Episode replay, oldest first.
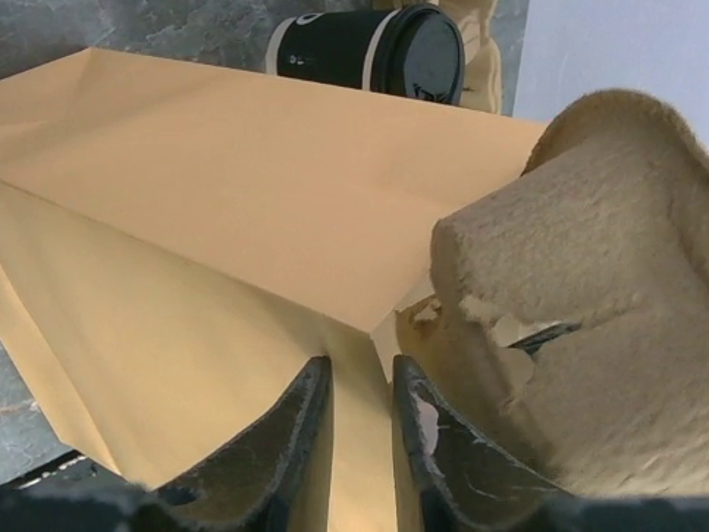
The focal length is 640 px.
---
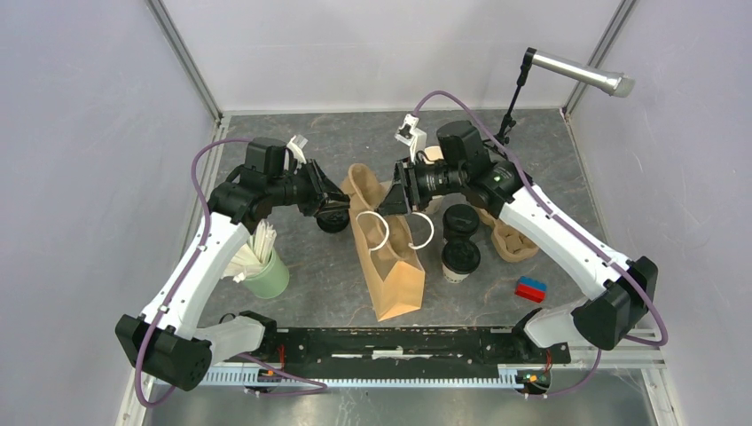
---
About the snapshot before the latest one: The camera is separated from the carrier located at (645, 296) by 11.8 centimetres.
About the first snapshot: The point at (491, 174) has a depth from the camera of 18.5 centimetres.
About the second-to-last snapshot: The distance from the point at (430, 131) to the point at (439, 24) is 21.2 centimetres.
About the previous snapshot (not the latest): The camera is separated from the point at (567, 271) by 12.5 centimetres.
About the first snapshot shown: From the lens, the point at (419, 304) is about 14.5 centimetres away.
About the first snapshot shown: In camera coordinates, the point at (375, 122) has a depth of 22.0 centimetres.
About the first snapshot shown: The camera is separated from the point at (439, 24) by 39.4 centimetres.
